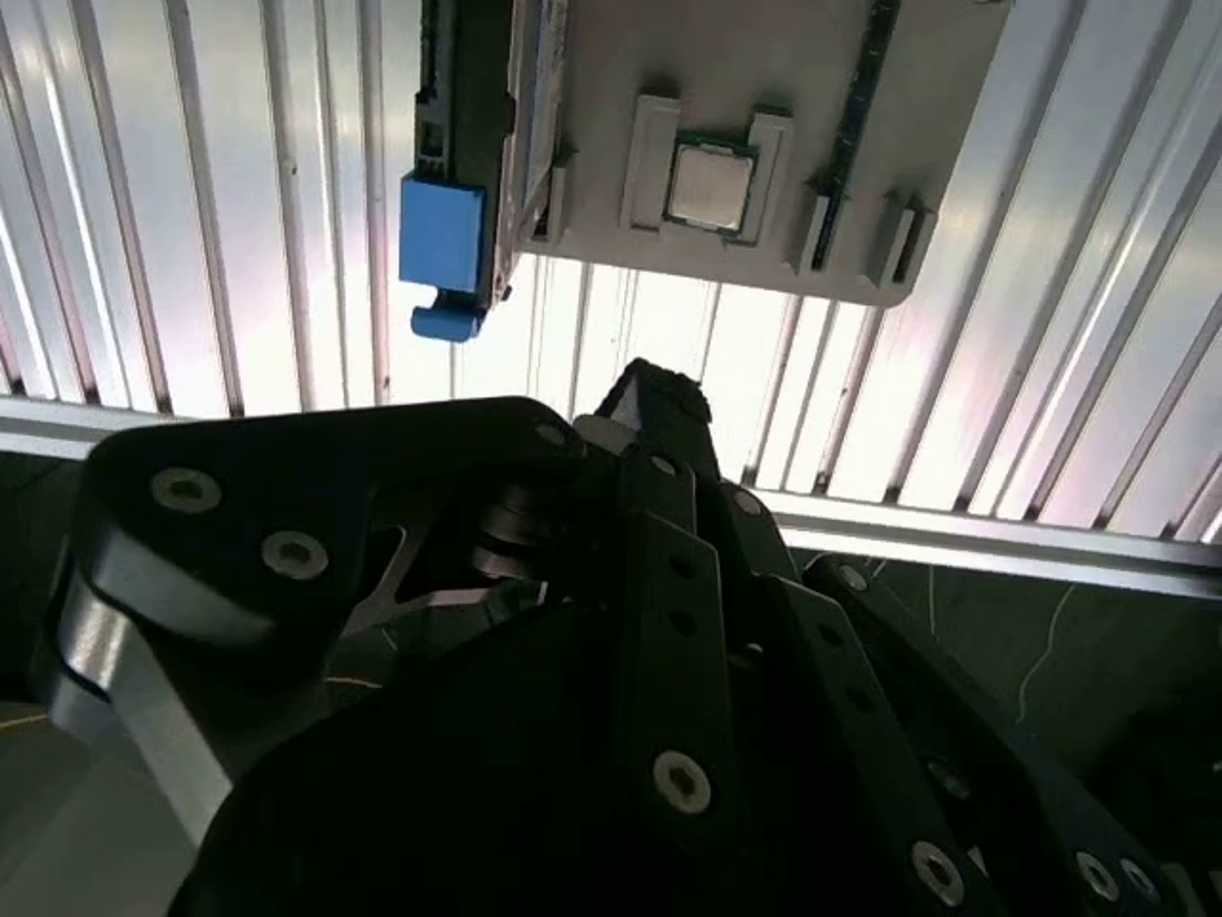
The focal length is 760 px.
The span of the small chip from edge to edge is 3.2 centimeters.
